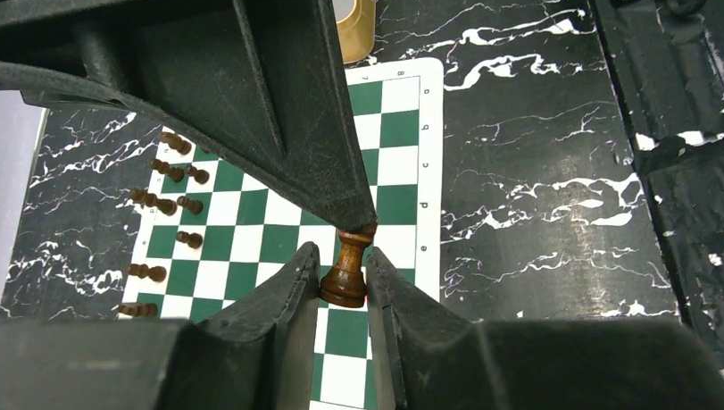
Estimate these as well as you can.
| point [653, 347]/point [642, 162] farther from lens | point [642, 162] |
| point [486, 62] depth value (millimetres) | 358 |
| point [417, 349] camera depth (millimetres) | 45 |
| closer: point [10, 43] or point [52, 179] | point [10, 43] |
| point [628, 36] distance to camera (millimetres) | 327 |
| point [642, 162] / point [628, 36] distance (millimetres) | 114 |
